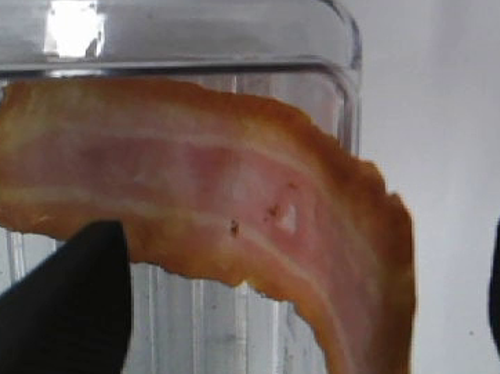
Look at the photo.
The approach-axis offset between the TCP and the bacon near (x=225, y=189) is 3.7 cm.
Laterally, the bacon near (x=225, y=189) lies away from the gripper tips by 1.8 cm left.
